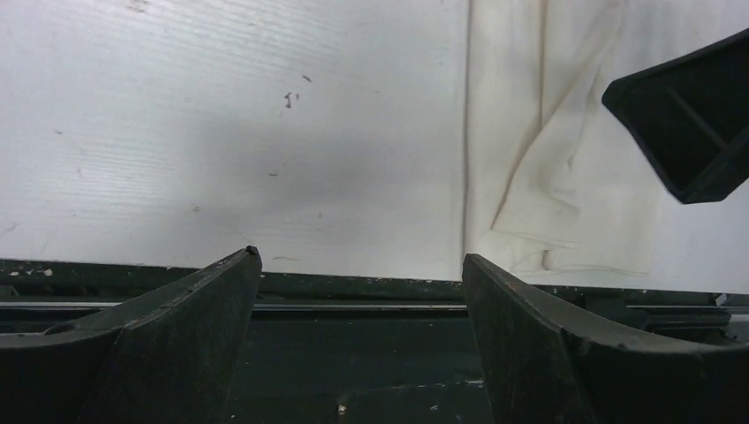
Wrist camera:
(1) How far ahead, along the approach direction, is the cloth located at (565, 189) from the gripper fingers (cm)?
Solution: 13.5 cm
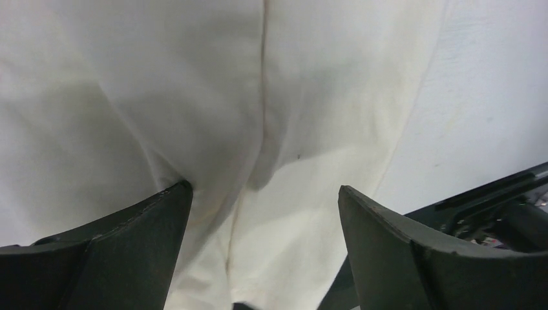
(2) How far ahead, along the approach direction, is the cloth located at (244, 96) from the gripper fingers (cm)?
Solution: 3.0 cm
